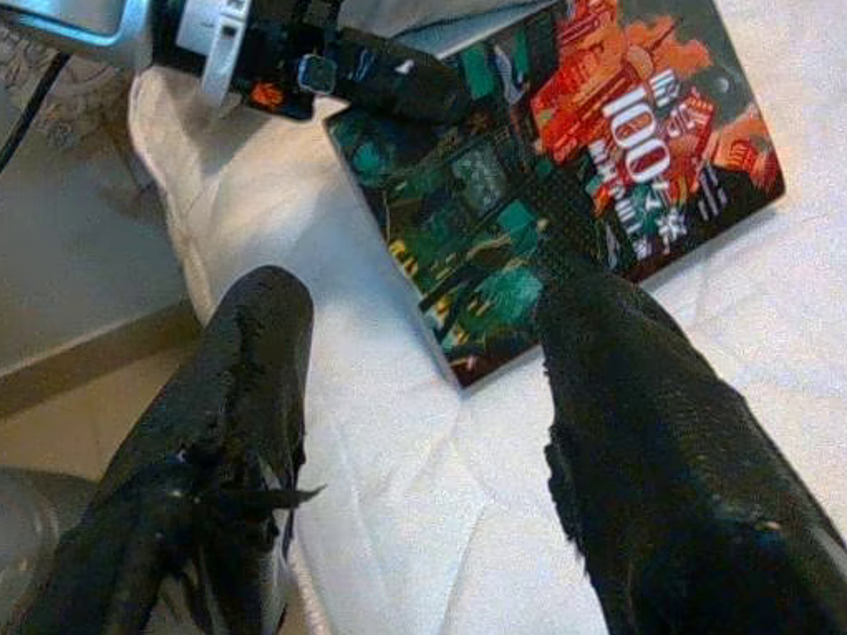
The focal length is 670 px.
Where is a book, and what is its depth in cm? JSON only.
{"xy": [612, 143], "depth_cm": 32.0}
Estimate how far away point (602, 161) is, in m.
0.32
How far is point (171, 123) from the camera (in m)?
0.52
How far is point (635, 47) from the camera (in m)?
0.32
